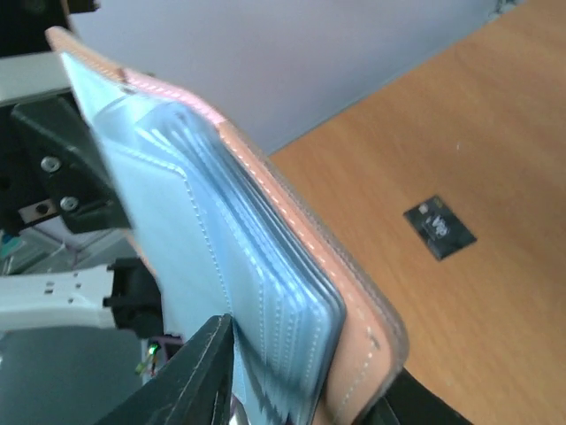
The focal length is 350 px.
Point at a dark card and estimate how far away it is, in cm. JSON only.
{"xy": [437, 225], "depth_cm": 44.8}
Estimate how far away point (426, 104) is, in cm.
56.8
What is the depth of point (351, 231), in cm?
49.7
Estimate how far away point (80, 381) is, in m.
0.55
